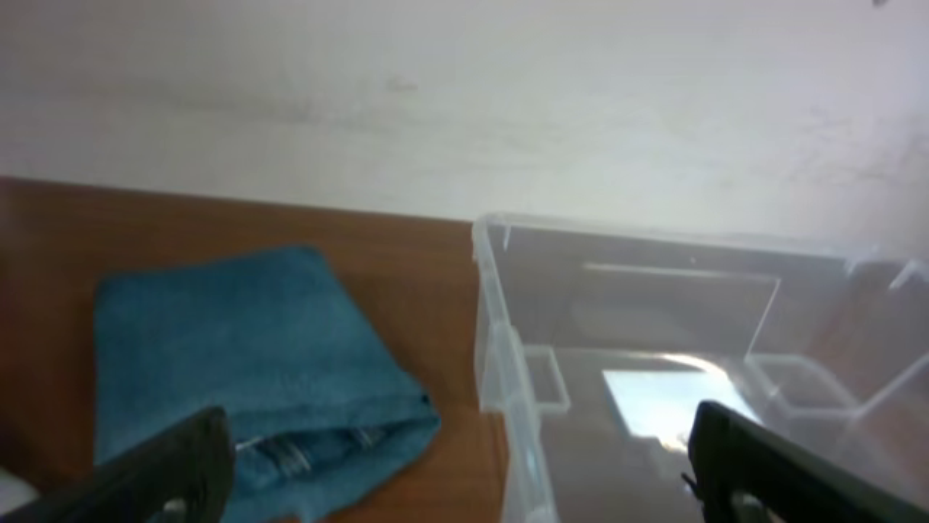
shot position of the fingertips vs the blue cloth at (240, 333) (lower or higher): Lower.
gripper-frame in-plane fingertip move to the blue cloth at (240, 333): 161 millimeters to the left, 120 millimeters down.
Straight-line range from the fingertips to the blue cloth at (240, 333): 289 millimeters.
